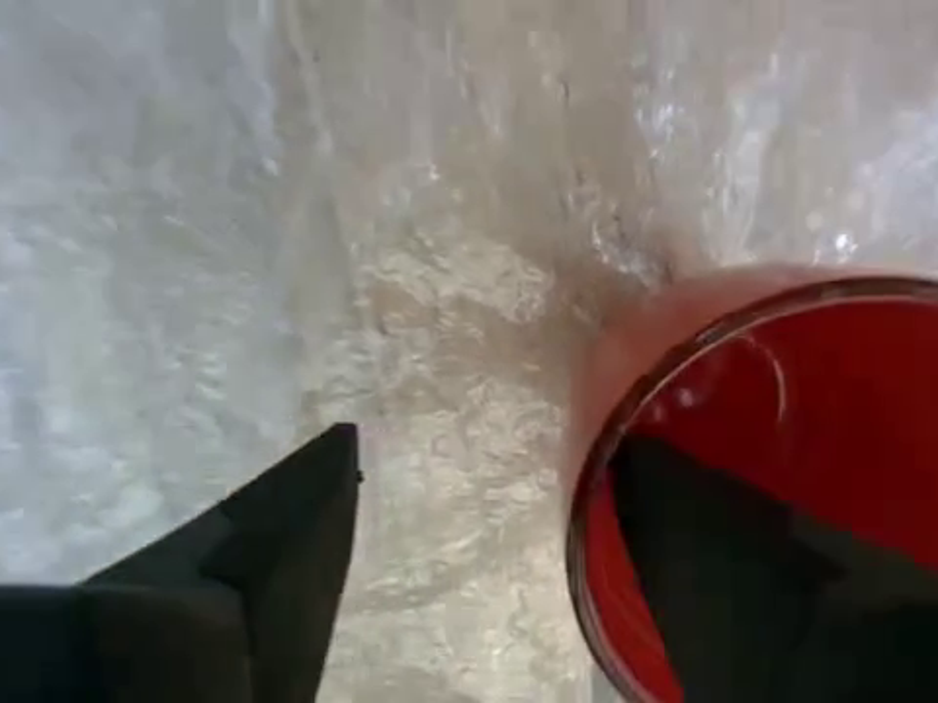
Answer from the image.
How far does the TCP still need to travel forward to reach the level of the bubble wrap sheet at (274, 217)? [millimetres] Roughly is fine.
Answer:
Looks like 97 mm.
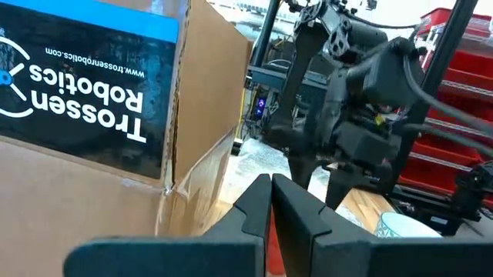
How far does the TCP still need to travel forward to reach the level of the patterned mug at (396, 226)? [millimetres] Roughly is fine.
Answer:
Looks like 185 mm.
